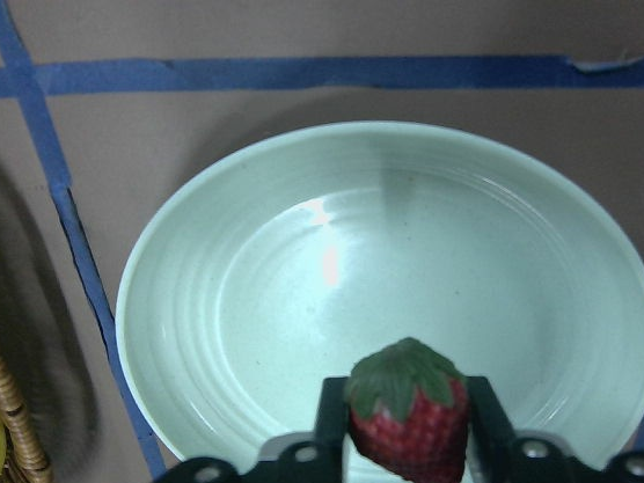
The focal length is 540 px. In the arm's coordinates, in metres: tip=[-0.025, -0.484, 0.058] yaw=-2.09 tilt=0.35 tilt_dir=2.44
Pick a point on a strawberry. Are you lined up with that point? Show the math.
Strawberry: at (404, 393)
Spot straight below the gripper: (408, 407)
Gap right in the picture ≈ -0.001 m
Gap up in the picture ≈ 0.020 m
Picture right, in the arm's axes = (cos(yaw), sin(yaw)) = (cos(-2.09), sin(-2.09)) = (-0.496, -0.868)
Picture up, in the arm's axes = (-sin(yaw), cos(yaw)) = (0.868, -0.496)
Move = gap right · picture right + gap up · picture up = -0.001 · (-0.496, -0.868) + 0.020 · (0.868, -0.496) = (0.018, -0.009) m
New position = tip + move = (-0.025, -0.484) + (0.018, -0.009) = (-0.007, -0.493) m
Length of the move = √(0.018² + (-0.009)²) = 0.02012 m
Lined up (within 0.02 m)? 0.02012 ≥ 0.02, so no
